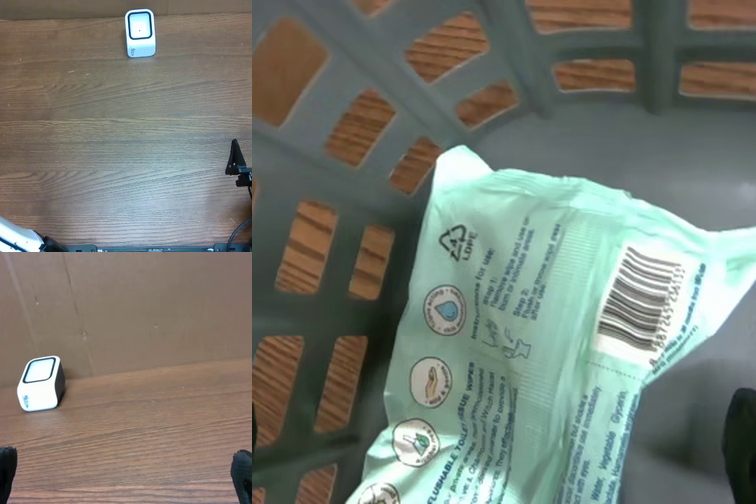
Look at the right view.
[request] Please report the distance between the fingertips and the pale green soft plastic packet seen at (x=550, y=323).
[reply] Estimated at 0.025 metres.
